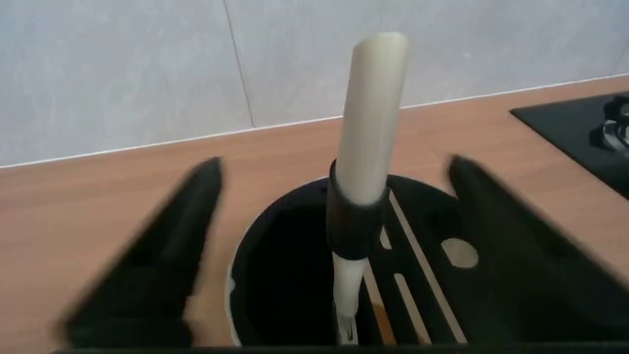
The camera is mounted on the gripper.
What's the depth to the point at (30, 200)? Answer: roughly 19.7 inches
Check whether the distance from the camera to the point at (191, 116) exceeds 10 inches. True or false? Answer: true
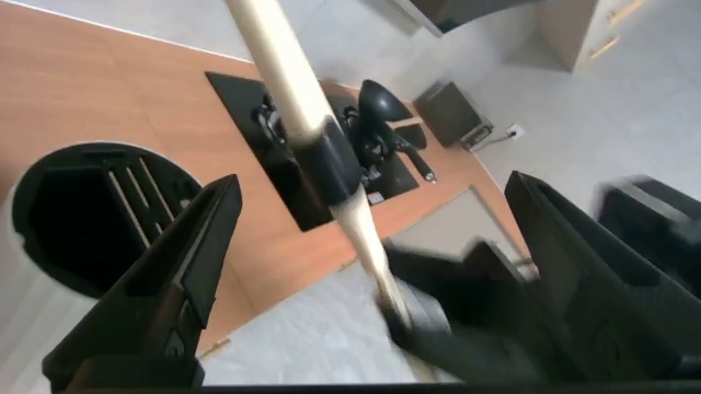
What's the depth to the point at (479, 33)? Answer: roughly 57.2 inches
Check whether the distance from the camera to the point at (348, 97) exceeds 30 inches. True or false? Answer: true
